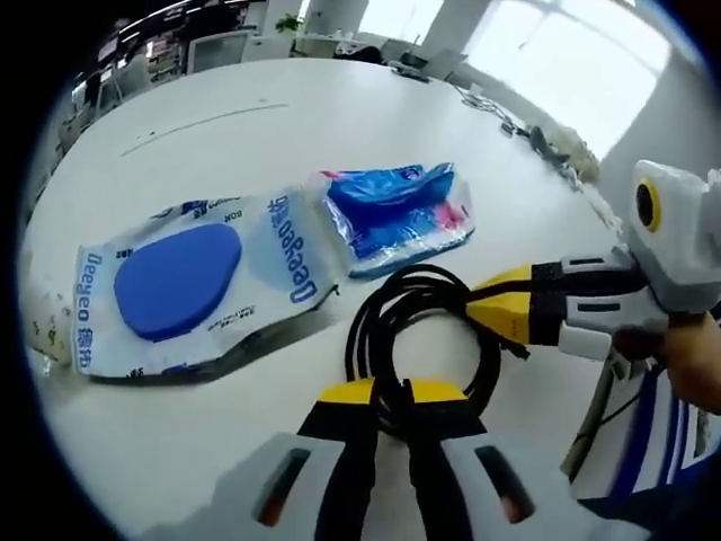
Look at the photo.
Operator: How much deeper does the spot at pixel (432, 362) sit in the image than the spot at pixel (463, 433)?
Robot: Around 0.082 metres, I think.
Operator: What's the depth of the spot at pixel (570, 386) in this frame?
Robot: Close to 0.167 metres.
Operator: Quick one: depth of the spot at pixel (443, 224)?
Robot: It's about 0.207 metres away.
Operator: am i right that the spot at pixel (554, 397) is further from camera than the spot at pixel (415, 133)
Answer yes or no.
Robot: no
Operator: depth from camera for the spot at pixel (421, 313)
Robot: Somewhere near 0.162 metres.
